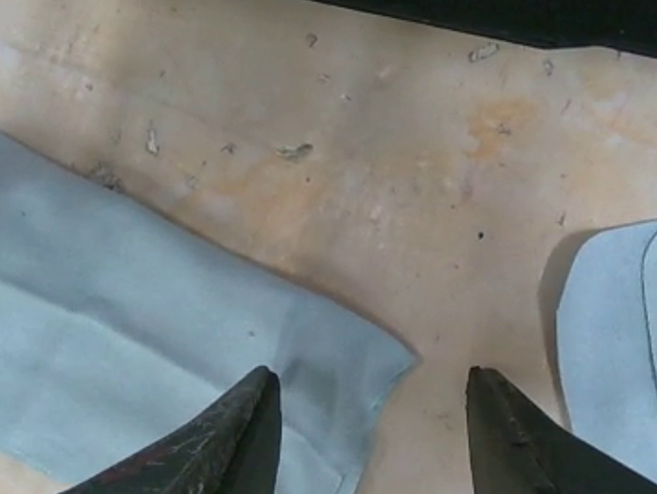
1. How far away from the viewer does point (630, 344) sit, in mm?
Its depth is about 141 mm.
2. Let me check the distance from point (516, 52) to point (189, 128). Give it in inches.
Approximately 2.7 in.
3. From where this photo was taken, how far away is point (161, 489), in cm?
Roughly 8.5 cm.
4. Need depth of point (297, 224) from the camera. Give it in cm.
Maybe 15.3 cm.
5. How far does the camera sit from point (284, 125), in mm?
I'd say 152 mm.
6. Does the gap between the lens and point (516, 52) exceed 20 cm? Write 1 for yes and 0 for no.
0
